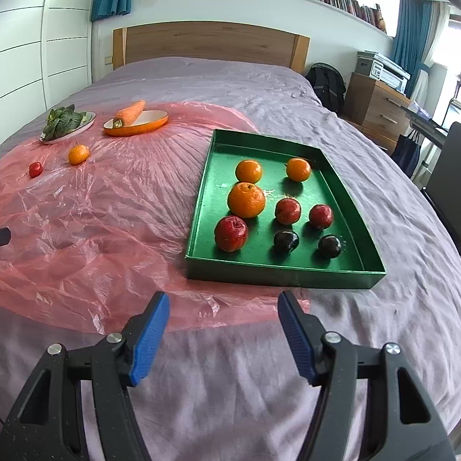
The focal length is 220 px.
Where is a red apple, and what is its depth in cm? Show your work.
Position in the image: (230, 232)
Opposite edges: (231, 216), (231, 252)
Apparent size = 252 - 216 = 36 px
Actual size: about 3.6 cm
Depth = focal length * actual size / apparent size = 220 * 3.6 / 36 = 22.0 cm
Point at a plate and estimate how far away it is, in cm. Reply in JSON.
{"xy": [155, 120], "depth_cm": 43.9}
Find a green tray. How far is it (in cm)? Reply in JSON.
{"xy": [207, 261], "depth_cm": 18.7}
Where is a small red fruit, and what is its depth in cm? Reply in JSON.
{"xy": [287, 209], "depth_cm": 25.3}
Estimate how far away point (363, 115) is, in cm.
120.2
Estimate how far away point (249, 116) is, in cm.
56.4
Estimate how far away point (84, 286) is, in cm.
16.7
